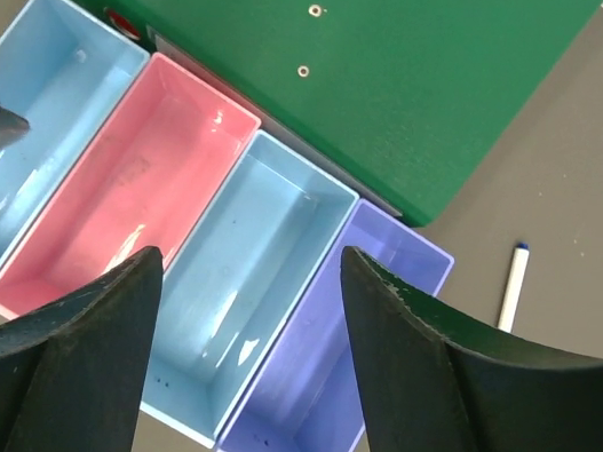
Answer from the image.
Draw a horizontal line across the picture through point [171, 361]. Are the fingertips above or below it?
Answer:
Above
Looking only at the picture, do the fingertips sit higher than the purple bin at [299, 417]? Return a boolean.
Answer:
True
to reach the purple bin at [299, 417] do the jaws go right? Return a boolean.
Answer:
True
